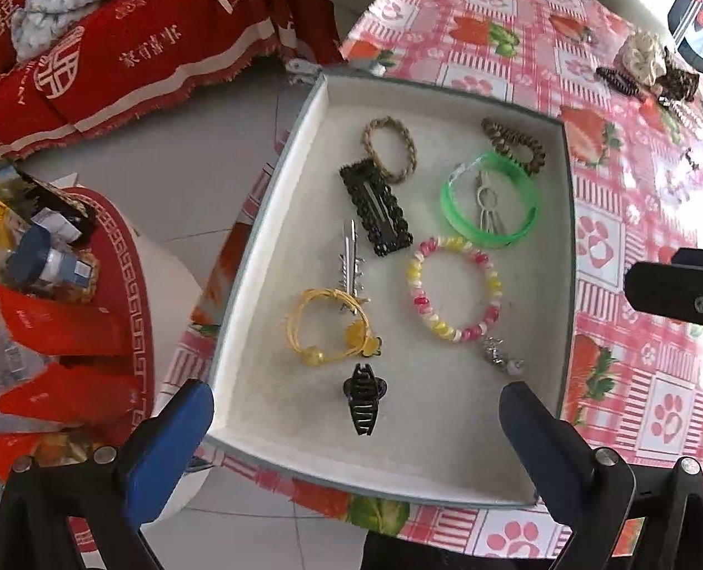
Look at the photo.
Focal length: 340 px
Point 303,252: more than 41 centimetres from the lens or not? -> No
What is the depth value of point 497,522 in cm? Use a full sentence. -> The picture puts point 497,522 at a depth of 17.9 centimetres.
Please compute the straight-line distance between point 303,252 and point 334,233. Report lengths in cm. Use a full sentence. -> The distance from point 303,252 to point 334,233 is 2.6 centimetres.
How far away does point 334,233 sit from the point where this was shot in cm? Use a full sentence. -> Seen from the camera, point 334,233 lies at a depth of 23.8 centimetres.
Please report the distance between the lens and point 616,314. Report lengths in cm. Use a full sentence. -> From the lens, point 616,314 is about 21.1 centimetres away.
